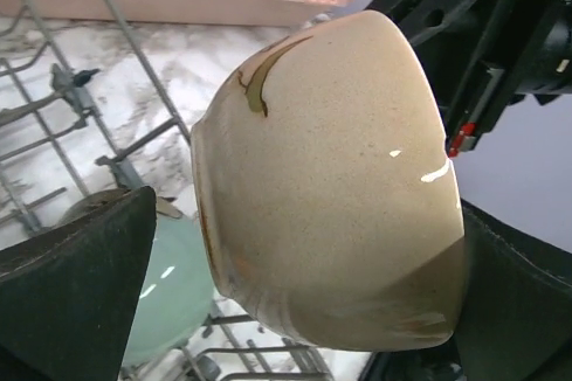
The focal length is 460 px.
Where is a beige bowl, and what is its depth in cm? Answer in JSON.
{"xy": [330, 214], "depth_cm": 11.2}
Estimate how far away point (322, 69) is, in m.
0.121
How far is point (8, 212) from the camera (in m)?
0.345
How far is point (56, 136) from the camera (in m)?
0.377
